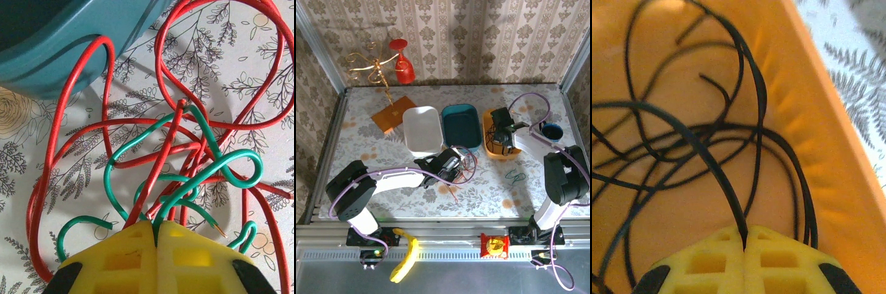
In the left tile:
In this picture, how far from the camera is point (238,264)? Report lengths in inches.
2.4 inches
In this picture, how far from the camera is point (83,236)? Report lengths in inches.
5.4 inches
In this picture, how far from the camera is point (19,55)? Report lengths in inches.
3.3 inches
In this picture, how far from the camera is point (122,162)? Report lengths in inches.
5.4 inches
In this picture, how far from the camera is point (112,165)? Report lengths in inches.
5.4 inches
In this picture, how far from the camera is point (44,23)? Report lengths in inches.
6.3 inches
